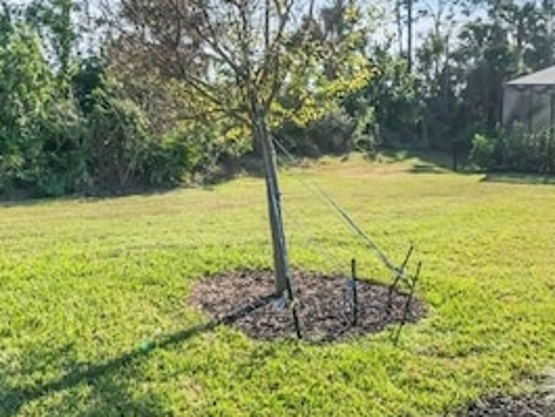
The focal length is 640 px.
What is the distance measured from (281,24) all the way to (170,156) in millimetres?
10380

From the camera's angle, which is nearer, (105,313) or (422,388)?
(422,388)

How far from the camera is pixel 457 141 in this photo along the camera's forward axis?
2422cm

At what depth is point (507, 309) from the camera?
5436 mm

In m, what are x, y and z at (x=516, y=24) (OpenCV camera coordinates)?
(11.85, -9.13, 30.36)

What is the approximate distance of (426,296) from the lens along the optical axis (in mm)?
5794

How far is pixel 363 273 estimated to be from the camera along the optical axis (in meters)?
6.53

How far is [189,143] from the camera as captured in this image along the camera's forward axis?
15146mm

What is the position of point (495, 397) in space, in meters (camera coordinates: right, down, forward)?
(1.30, 1.10, 3.91)

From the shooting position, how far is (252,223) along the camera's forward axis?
31.3ft

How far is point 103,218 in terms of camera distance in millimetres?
10245

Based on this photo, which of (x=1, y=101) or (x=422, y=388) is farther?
(x=1, y=101)

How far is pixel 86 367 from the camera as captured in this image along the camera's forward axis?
437 cm

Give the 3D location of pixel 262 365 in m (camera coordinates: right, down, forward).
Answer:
(-0.09, 1.01, 4.35)

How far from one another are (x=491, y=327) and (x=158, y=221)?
19.8 ft

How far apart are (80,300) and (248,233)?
3.23 metres

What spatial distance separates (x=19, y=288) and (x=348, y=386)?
3445mm

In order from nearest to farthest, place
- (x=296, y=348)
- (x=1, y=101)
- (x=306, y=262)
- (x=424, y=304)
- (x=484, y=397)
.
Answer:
(x=484, y=397)
(x=296, y=348)
(x=424, y=304)
(x=306, y=262)
(x=1, y=101)

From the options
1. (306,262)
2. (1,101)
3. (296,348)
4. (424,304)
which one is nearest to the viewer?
(296,348)

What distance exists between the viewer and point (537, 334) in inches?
192

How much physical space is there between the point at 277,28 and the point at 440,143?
21.6m

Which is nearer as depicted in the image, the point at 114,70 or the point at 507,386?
the point at 507,386

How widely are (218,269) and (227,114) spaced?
186 cm
